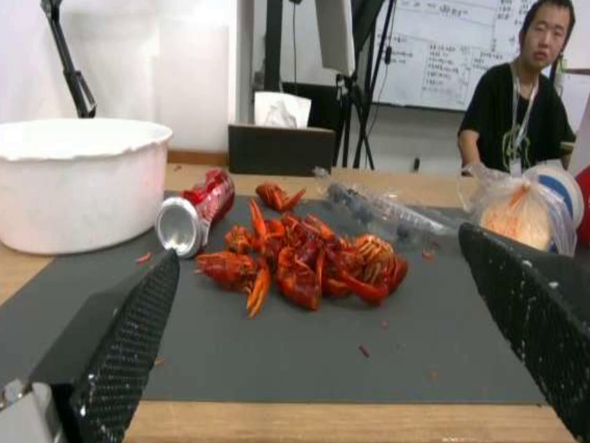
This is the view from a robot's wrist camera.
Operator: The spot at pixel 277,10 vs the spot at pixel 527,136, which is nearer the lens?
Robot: spot at pixel 277,10
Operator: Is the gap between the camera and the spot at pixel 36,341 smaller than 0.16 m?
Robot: Nope
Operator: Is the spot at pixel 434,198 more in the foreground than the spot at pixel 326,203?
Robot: Nope
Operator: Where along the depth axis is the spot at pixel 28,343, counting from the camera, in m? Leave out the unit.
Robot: 0.258
